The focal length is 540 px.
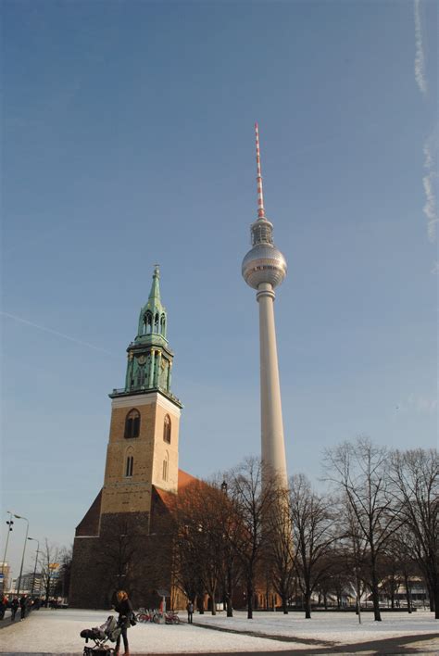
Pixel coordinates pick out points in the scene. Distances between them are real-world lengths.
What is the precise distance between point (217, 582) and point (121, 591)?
40.9 meters

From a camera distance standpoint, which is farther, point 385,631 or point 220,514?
point 220,514

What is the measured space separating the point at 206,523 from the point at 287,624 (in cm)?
1619

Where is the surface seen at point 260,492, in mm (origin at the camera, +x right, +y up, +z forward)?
(3299, -13160, 43281)

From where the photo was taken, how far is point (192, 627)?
90.1ft

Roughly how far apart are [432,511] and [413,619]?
6.83m

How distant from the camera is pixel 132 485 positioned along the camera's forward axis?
58.7 meters

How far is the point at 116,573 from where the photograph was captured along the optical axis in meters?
51.7

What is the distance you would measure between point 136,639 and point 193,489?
109 ft

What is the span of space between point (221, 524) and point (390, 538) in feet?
42.4

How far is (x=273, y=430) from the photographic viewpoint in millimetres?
78125

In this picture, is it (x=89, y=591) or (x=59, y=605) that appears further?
(x=59, y=605)

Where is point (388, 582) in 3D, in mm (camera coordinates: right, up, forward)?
(18874, -28389, 60375)

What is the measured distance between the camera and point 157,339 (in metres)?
68.1

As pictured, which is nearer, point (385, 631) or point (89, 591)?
point (385, 631)

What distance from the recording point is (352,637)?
784 inches

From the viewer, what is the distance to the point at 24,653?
13.9 meters

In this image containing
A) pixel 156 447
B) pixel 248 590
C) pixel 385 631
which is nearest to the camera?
pixel 385 631

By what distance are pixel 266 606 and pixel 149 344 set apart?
33.9m

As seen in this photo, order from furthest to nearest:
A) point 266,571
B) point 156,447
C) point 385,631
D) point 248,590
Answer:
1. point 156,447
2. point 266,571
3. point 248,590
4. point 385,631

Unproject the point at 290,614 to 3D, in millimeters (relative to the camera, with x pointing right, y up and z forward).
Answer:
(5688, -23013, 43406)

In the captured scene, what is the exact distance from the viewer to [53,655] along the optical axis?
1352 cm

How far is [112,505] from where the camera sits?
58750 mm
